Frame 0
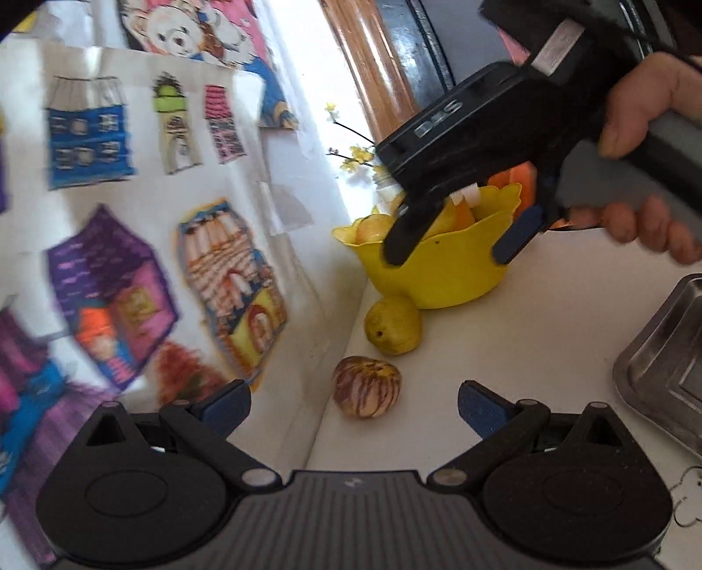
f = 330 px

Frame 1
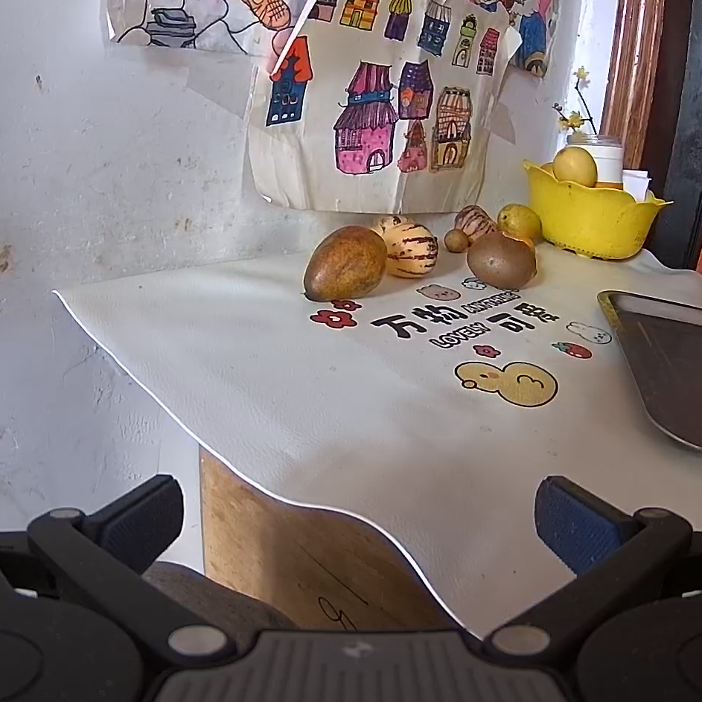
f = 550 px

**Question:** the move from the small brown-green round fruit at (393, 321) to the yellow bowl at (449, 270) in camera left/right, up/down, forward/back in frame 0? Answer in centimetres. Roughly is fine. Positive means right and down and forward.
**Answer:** [5, -5, 1]

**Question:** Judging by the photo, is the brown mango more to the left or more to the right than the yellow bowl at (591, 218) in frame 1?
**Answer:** left

